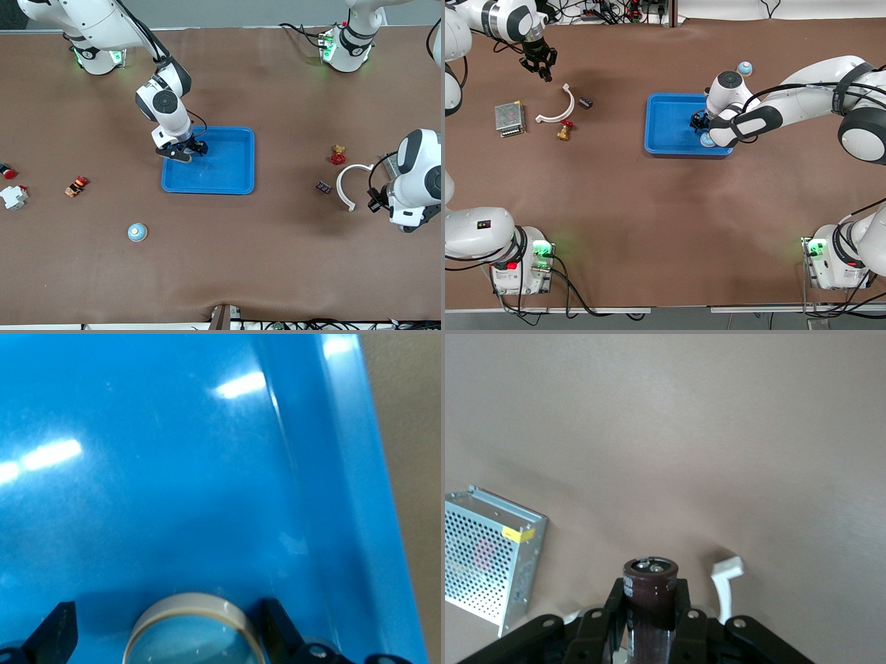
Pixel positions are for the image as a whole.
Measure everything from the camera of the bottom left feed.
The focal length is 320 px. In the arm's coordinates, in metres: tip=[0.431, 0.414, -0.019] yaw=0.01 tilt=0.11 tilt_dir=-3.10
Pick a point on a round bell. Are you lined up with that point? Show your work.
Round bell: pixel (195, 645)
Spot straight below the gripper: (168, 606)
Error right in the image ≈ 0.017 m
Error up in the image ≈ 0.005 m (as if seen from straight overhead; perspective puts the point's pixel below the landing spot)
Image right, in the arm's axes = (cos(yaw), sin(yaw)) = (cos(0.01), sin(0.01)) = (1.000, 0.010)
Image up, in the arm's axes = (-sin(yaw), cos(yaw)) = (-0.010, 1.000)
Move = error right × image right + error up × image up = 0.017 × (1.000, 0.010) + 0.005 × (-0.010, 1.000) = (0.017, 0.005) m
Target = tip + move = (0.431, 0.414) + (0.017, 0.005) = (0.448, 0.419) m
Distance to move = √(0.017² + 0.005²) = 0.018 m
Lined up (within 0.02 m)? 0.018 < 0.02, so yes
